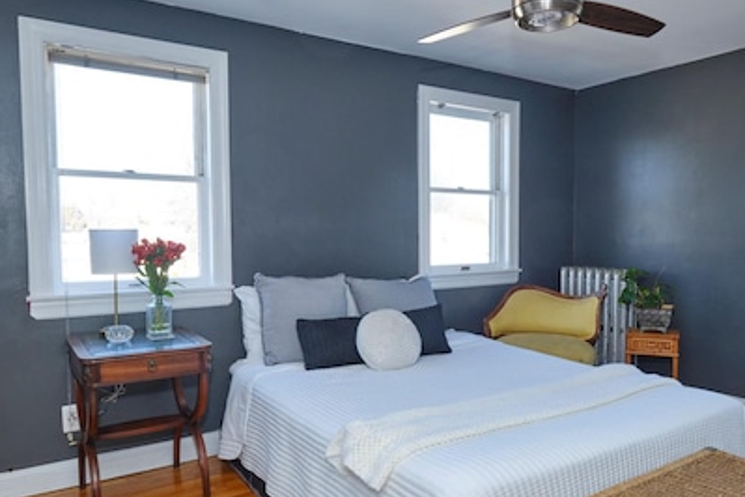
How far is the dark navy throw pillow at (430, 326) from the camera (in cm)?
344.3
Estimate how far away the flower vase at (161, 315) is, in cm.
294.9
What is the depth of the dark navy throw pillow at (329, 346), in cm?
312.5
